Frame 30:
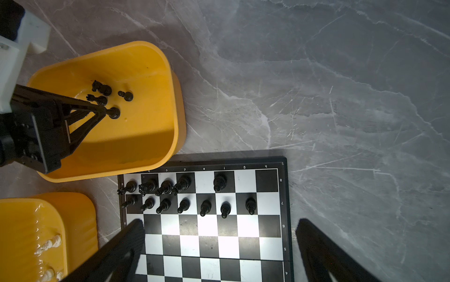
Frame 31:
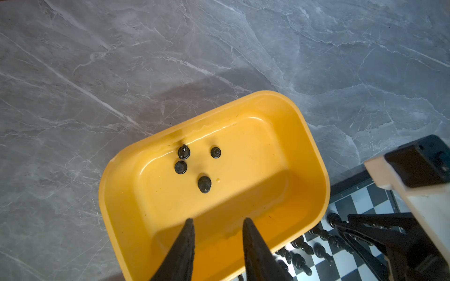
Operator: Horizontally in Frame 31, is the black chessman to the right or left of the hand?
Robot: right
